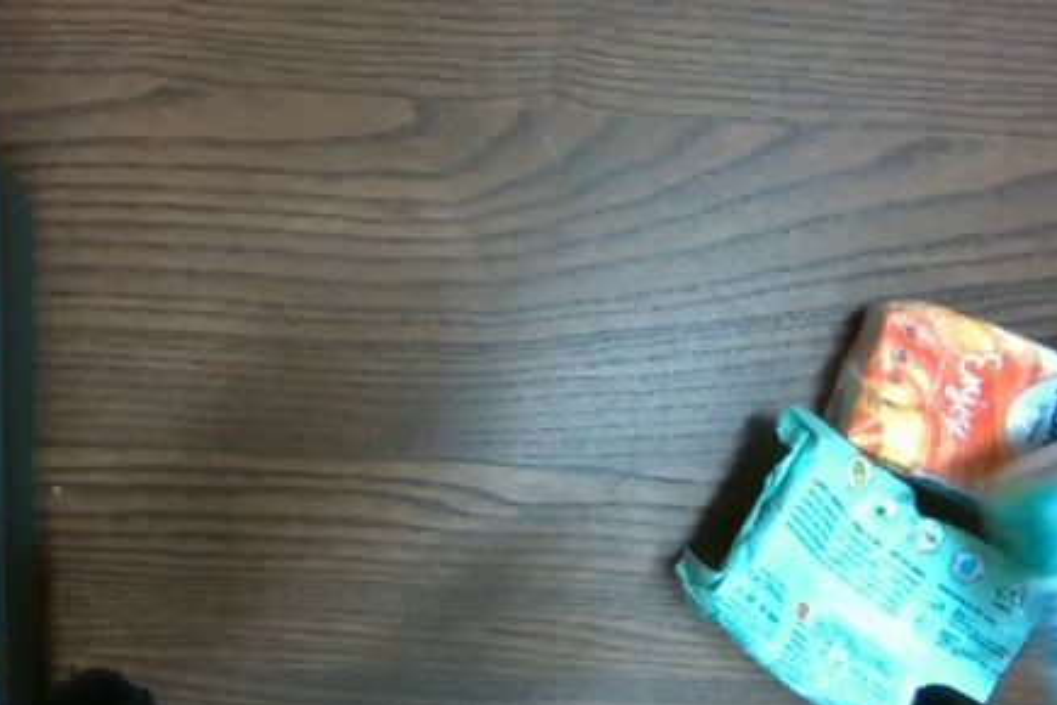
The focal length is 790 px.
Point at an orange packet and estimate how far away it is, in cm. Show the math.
Position in the image: (958, 397)
Edge pixels: (936, 476), (998, 326)
Size in pixels = sqrt((998 - 936)**2 + (476 - 326)**2) = 162 px
True size ~ 5.3 cm
Depth = focal length * true size / size in pixels = 790 * 5.3 / 162 = 25.8 cm
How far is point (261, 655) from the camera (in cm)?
26.5
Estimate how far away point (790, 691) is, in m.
0.273
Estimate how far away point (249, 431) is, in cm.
26.4
